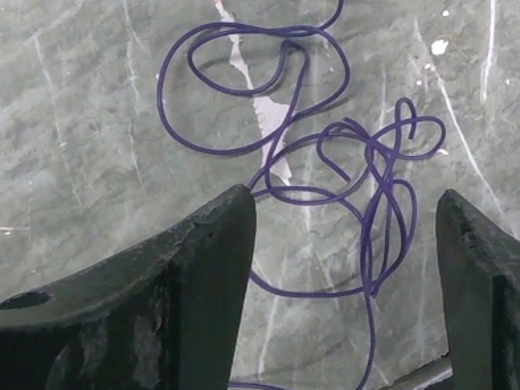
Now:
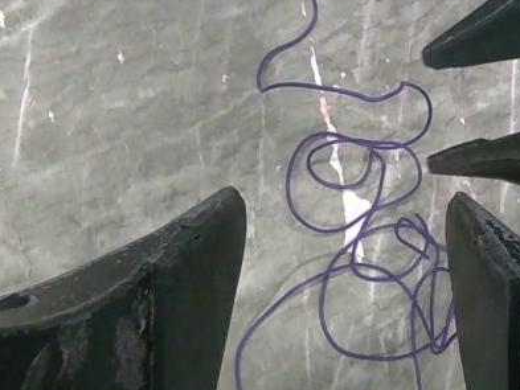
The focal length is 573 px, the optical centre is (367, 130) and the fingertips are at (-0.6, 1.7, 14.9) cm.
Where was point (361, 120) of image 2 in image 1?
[269, 1]
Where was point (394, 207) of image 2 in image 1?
[327, 110]
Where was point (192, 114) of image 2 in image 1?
[25, 21]
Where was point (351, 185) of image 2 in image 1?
[263, 89]
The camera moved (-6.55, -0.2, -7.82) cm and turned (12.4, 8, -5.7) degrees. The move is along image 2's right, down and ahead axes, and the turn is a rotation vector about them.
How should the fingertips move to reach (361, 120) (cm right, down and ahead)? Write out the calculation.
In image 1: (269, 1)
Lens distortion: small
Without the rotation = (269, 1) rotated by (-12.4, -8, 5.7) degrees = (195, 112)
Parallax in x = 195 − 361 = -166 px
Pixels from centre = 195 − 367 = -172 px
Depth = (focal length × move right − pixels from centre × move ahead) ÷ parallax = (573 × (-6.55) − (-172) × (-7.82)) ÷ (-166) = (-3753.15 − 1345.04) ÷ (-166) = -5098.19 ÷ (-166) = 30.7 cm
Right of the camera = (x − centre x) × depth ÷ focal length = (361 − 367) × 30.7 ÷ 573 = -0.3 cm
Down from the camera = (y − centre y) × depth ÷ focal length = (120 − 130) × 30.7 ÷ 573 = -0.5 cm
From the fingertips = (right, down, depth) − fingertips = (-0.3, -0.5, 30.7) − (-0.6, 1.7, 14.9) = (0.3, -2.2, 15.8) cm
If I closed now, would that point be between the fingertips? no
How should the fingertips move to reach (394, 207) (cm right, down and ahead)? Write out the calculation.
In image 1: (327, 110)
Lens distortion: small
Without the rotation = (327, 110) rotated by (-12.4, -8, 5.7) degrees = (240, 228)
Parallax in x = 240 − 394 = -154 px
Pixels from centre = 240 − 367 = -127 px
Depth = (focal length × move right − pixels from centre × move ahead) ÷ parallax = (573 × (-6.55) − (-127) × (-7.82)) ÷ (-154) = (-3753.15 − 993.14) ÷ (-154) = -4746.29 ÷ (-154) = 30.8 cm
Right of the camera = (x − centre x) × depth ÷ focal length = (394 − 367) × 30.8 ÷ 573 = 1.5 cm
Down from the camera = (y − centre y) × depth ÷ focal length = (207 − 130) × 30.8 ÷ 573 = 4.1 cm
From the fingertips = (right, down, depth) − fingertips = (1.5, 4.1, 30.8) − (-0.6, 1.7, 14.9) = (2.1, 2.4, 15.9) cm
If I closed now, would that point be between the fingertips? no
